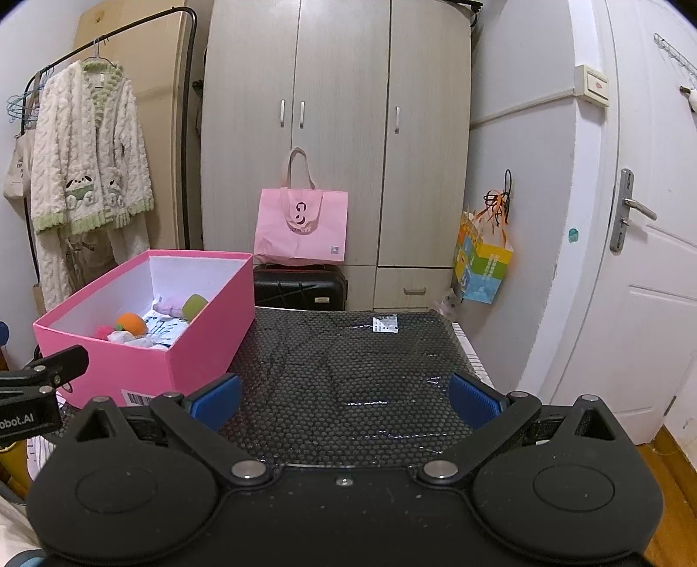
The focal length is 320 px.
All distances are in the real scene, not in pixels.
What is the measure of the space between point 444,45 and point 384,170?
2.034 ft

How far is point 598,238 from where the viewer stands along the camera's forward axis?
62.3cm

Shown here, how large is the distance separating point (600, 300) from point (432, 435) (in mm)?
723

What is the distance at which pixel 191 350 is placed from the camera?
0.936 ft

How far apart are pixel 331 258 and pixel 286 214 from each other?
0.713ft

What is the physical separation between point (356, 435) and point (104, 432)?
28.0cm

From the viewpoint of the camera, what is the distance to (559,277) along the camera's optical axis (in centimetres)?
67.7

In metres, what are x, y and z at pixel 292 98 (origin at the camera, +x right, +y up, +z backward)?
(-0.189, 0.750, -1.014)

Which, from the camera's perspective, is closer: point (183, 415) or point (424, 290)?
point (183, 415)

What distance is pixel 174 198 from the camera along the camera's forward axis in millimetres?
1217

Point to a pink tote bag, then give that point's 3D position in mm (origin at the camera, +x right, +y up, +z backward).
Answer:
(301, 226), at (-145, 267, -1099)

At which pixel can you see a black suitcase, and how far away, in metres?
(299, 288), 1.078 metres

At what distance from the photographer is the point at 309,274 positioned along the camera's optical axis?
112.6cm

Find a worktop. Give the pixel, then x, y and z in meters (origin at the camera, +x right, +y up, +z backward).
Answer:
[349,371], at (0.008, -0.088, -0.415)

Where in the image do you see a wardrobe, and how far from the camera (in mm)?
(340,131), 1083 mm

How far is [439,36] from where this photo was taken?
3.053 feet

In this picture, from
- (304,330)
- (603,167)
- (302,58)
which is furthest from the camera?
(302,58)

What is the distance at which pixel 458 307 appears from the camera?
1325 millimetres

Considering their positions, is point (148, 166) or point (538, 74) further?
point (148, 166)

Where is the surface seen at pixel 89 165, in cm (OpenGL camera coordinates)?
(-87.2, 47.1, -78.3)

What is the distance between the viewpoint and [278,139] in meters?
1.074
